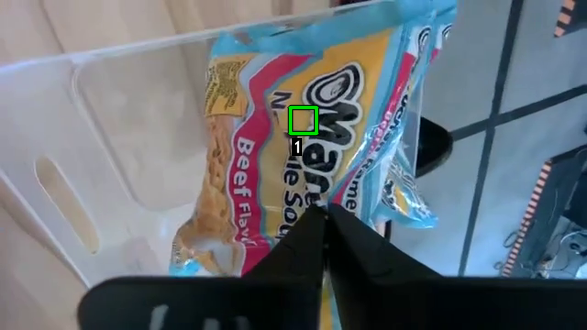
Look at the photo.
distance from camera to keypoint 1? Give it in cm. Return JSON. {"answer_cm": 11.0}
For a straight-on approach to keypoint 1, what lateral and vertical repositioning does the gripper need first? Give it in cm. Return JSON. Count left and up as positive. {"left_cm": 0.8, "up_cm": 3.4}
